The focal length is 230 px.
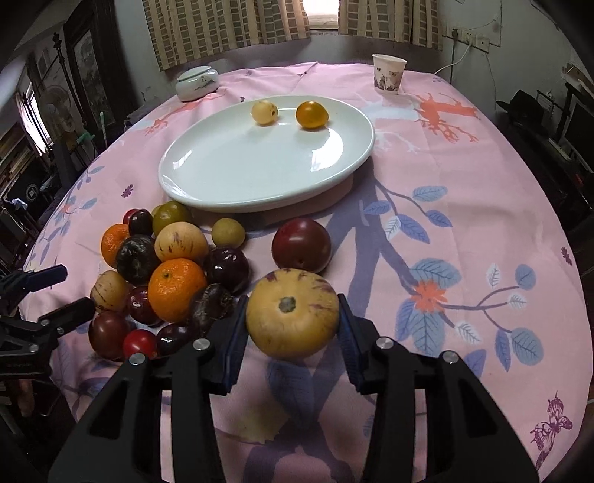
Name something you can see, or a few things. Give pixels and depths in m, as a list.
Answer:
- pink flowered cloth (463, 207): 0.176 m
- striped yellow melon (293, 312): 0.095 m
- lidded ceramic jar (196, 83): 0.476 m
- dark red plum (300, 245): 0.143 m
- white oval plate (237, 174): 0.238 m
- paper cup (388, 74): 0.333 m

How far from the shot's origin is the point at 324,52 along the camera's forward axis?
0.839 m

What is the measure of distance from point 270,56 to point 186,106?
0.773 m

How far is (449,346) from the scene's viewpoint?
0.112m

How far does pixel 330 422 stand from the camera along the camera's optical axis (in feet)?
0.330

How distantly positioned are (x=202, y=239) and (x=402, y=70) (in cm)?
47.3

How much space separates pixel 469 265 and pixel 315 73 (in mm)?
589

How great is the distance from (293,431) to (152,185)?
319 mm

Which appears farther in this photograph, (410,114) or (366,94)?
(366,94)

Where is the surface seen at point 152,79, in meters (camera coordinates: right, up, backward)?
(-0.983, 1.133, -1.043)

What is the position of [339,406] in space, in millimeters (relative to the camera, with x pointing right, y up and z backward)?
(27, -95, -107)

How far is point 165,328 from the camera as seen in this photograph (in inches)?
4.77

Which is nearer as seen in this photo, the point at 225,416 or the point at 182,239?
the point at 225,416

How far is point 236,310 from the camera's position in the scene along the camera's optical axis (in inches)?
4.03

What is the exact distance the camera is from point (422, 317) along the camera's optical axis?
130 mm

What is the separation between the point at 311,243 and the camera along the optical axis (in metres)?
0.142

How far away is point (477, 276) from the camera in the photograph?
135mm

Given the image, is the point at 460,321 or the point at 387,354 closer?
the point at 387,354
